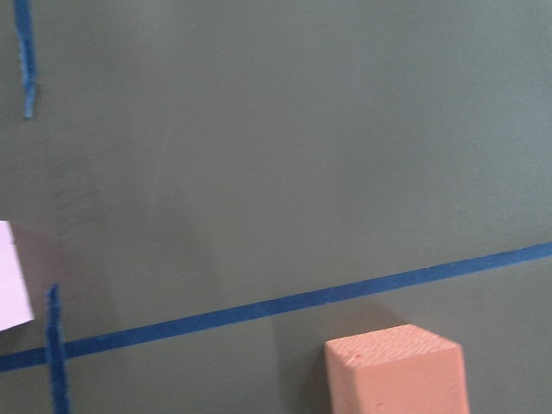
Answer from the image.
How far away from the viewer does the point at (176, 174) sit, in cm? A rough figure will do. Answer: 26 centimetres
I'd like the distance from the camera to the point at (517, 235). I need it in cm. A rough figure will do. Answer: 29 centimetres
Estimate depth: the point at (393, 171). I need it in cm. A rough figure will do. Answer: 28 centimetres
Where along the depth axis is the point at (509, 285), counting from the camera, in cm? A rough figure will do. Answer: 28 centimetres
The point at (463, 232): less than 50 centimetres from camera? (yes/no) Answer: yes
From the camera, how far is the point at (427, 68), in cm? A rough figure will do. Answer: 29 centimetres
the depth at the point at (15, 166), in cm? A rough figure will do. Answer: 25 centimetres
